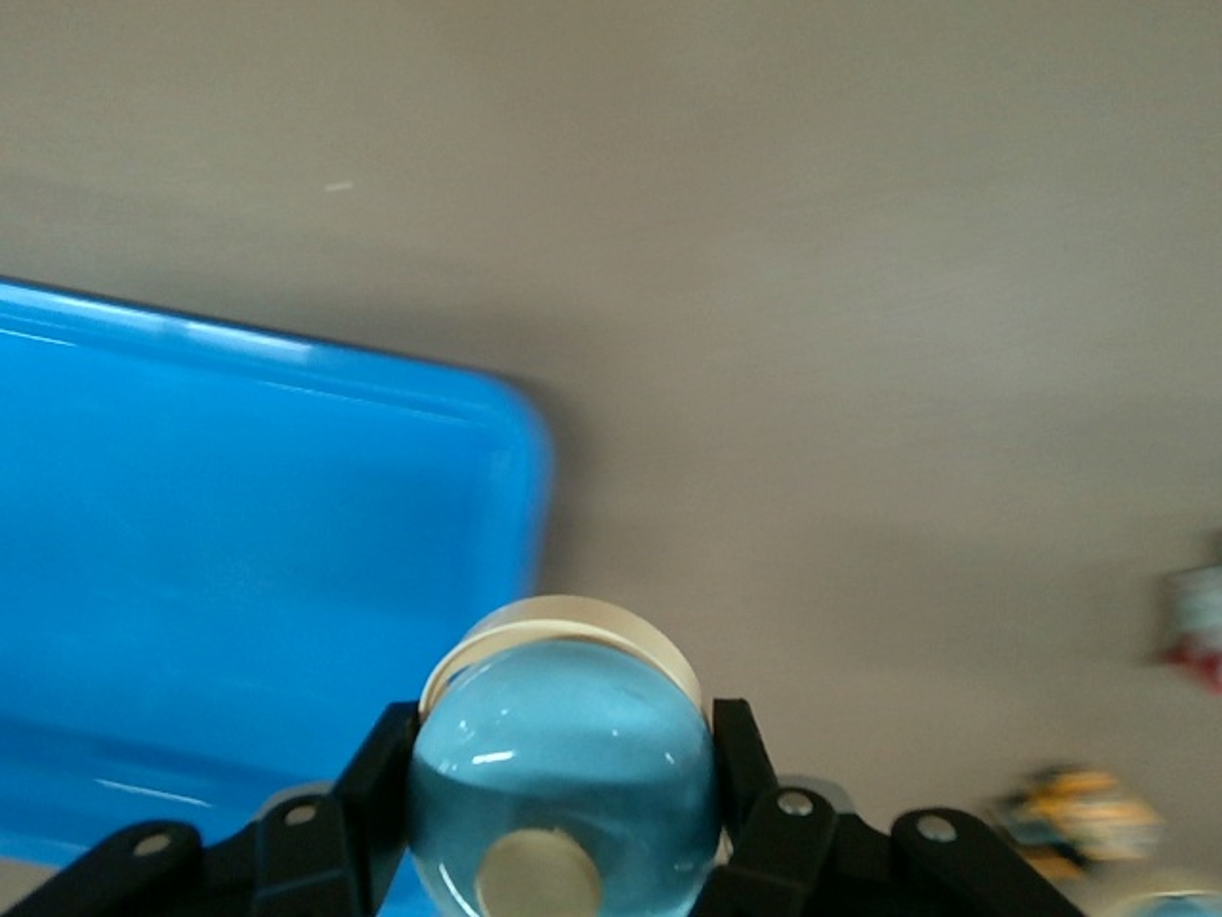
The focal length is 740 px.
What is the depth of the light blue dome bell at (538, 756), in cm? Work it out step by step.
True span ≈ 5.4 cm
Edges: (413, 756), (713, 756)
Span in the image = 713 - 413 = 300 px
Distance from the camera = focal length * true span / span in the image = 740 * 5.4 / 300 = 13.3 cm
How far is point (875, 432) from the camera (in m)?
0.317
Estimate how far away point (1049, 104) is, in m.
0.290
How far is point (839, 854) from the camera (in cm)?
10.6
